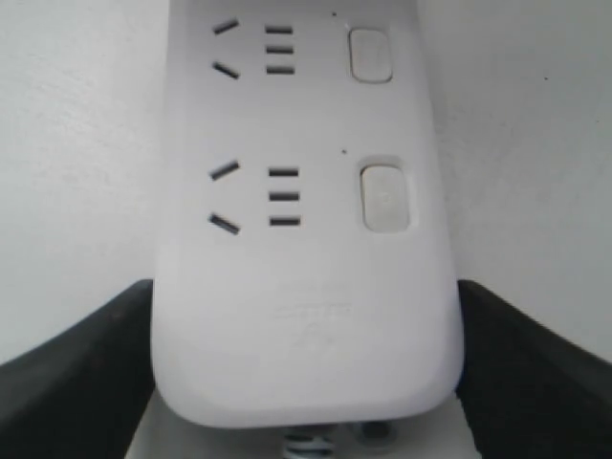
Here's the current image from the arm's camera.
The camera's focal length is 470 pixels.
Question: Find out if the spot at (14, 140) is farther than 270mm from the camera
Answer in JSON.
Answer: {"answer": false}

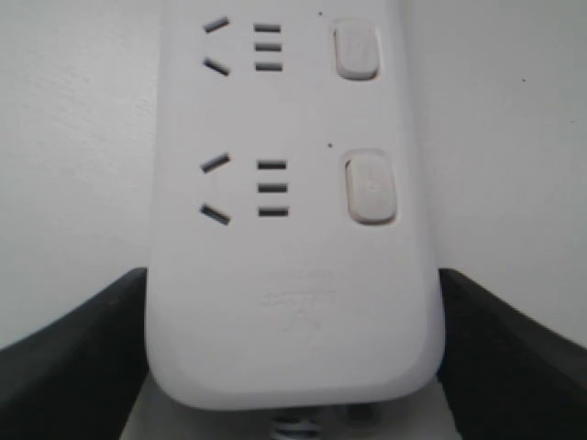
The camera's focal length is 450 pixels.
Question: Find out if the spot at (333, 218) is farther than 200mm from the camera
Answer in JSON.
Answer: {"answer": false}

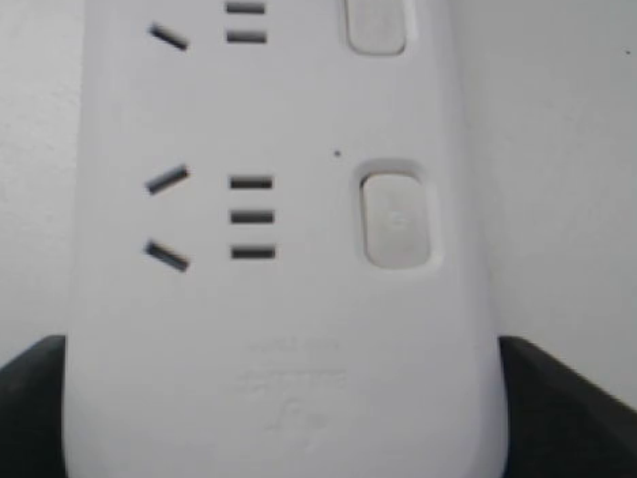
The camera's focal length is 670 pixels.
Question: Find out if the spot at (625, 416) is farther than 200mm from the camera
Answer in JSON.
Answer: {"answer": false}

